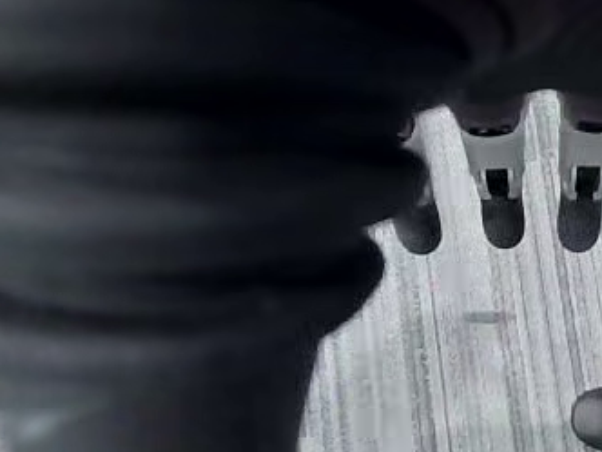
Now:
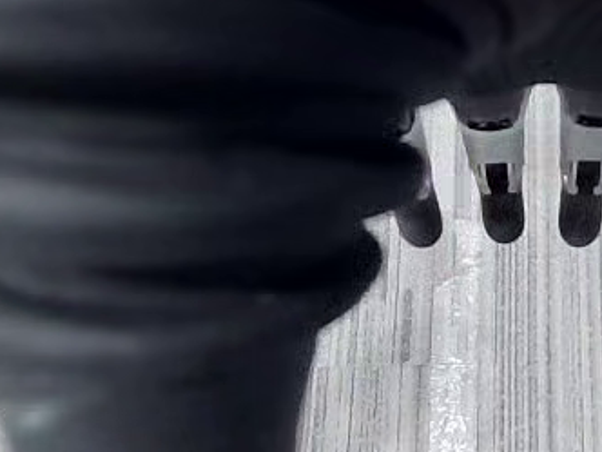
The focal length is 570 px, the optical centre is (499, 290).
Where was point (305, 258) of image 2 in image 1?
on the gripper
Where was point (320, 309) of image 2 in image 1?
on the gripper
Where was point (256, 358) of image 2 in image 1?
on the gripper
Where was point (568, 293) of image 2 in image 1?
hidden
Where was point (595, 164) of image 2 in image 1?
on the gripper
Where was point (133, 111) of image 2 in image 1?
on the gripper
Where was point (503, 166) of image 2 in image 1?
on the gripper
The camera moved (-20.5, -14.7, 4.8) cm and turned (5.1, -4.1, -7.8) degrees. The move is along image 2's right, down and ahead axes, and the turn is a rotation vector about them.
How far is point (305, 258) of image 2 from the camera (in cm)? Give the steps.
Same point in image 1: it moves with the camera, so can't triangulate
Depth: about 6.2 cm
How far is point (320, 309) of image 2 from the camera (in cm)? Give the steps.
Same point in image 1: it moves with the camera, so can't triangulate
Depth: about 6.6 cm
